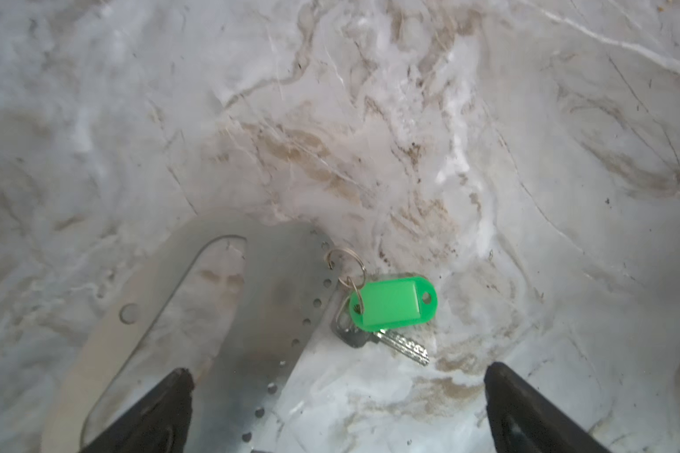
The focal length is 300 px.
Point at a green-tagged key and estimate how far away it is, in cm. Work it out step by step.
Pixel: (401, 302)
Opposite edges: (349, 311), (436, 296)
Size in the image = sqrt((436 - 349)**2 + (311 - 296)**2) = 88 px
Real size ~ 4.8 cm
Distance from the camera = focal length * real size / size in the image = 300 * 4.8 / 88 = 16.4 cm
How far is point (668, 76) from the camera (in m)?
0.234
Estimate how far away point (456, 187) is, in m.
0.178
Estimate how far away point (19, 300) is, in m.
0.127
